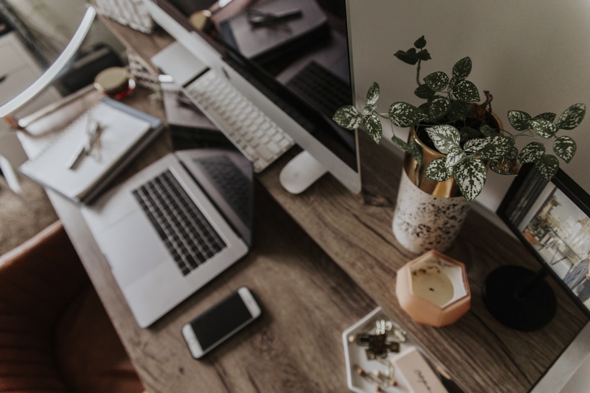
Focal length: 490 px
If I'm looking through this camera, how far away is the black smartphone? Roughly is fine.
Approx. 30 inches.
Please tell me how long the white notebook is. Roughly is fine.
Approx. 10 inches.
I'd like to know the width of the macbook laptop. Roughly is fine.
Approx. 12 inches.
Wider than 1.4 inches? I mean the black smartphone.
Yep.
What size is the black smartphone along its longest edge? Roughly is fine.
Approx. 5 inches.
How big is the speckled ceramic planter @ x=426, y=206 along its longest side? Roughly is fine.
Approx. 6 inches.
Would you say the speckled ceramic planter @ x=426, y=206 or the macbook laptop is farther from the camera?
The macbook laptop.
